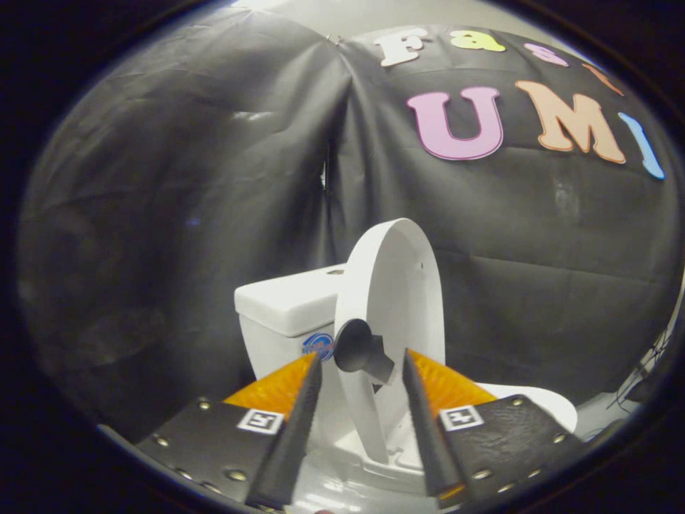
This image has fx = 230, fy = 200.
Operator: Give me the range from the camera to the tank at pixel (286, 303). I need it in centimeters.
Robot: Around 21.2 cm.
Operator: Compute the depth of pixel (404, 185) in camera coordinates. I need it in centimeters.
Robot: About 72.1 cm.
Operator: How far does the camera sit from pixel (239, 138)? I need it in centimeters.
Robot: The camera is 52.3 cm from pixel (239, 138).
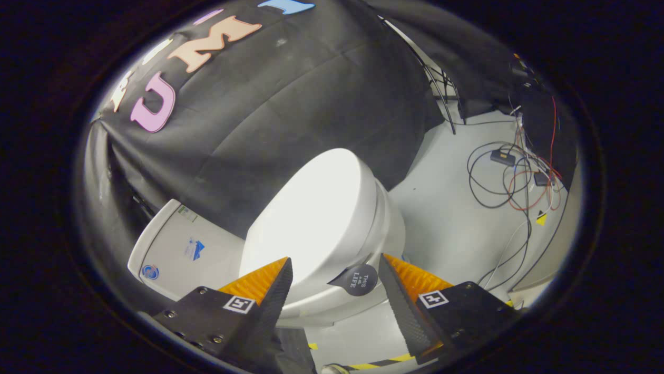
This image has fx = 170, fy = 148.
Operator: Give me the range from the camera to pixel (438, 199). I need it in centimeters.
Robot: Around 54.8 cm.
Operator: Compute the depth of pixel (465, 210) in camera coordinates. I need it in centimeters.
Robot: About 42.9 cm.
Operator: How far does the camera sit from pixel (415, 232)? I need it in centimeters.
Robot: The camera is 51.4 cm from pixel (415, 232).
